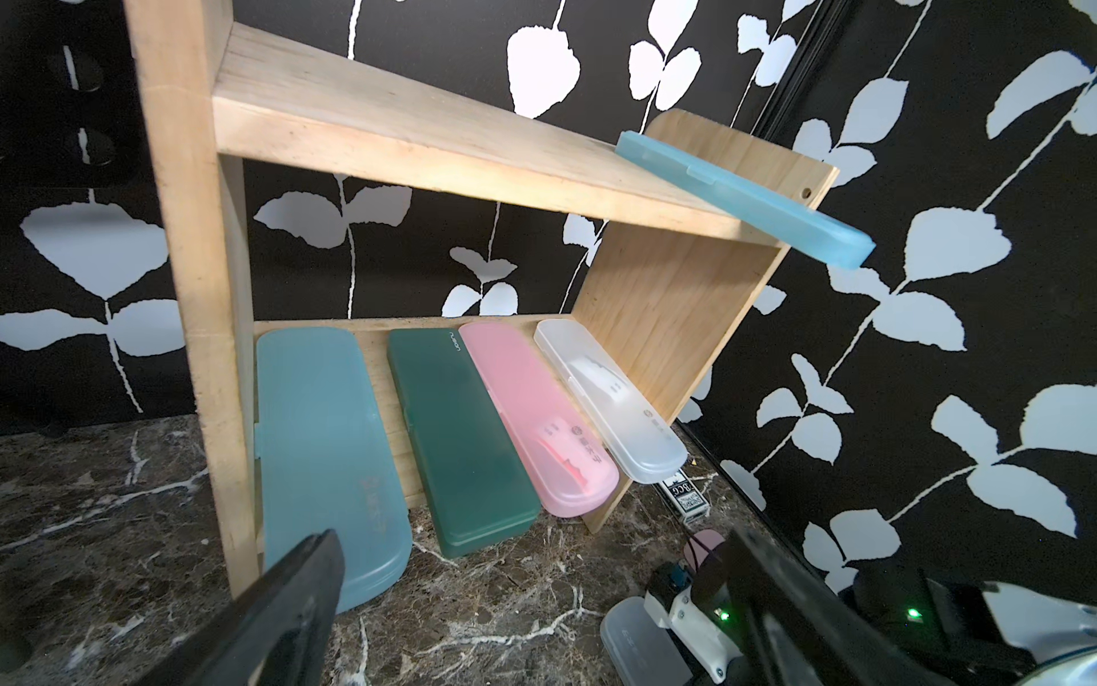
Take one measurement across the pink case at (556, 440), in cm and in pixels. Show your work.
Physical span: about 20.9 cm
Opposite edges: (498, 322), (591, 510)
Span in the image = sqrt((591 - 498)^2 + (510 - 322)^2) = 210 px
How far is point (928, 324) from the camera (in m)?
0.558
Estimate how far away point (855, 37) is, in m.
0.617
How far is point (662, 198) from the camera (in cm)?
23.2
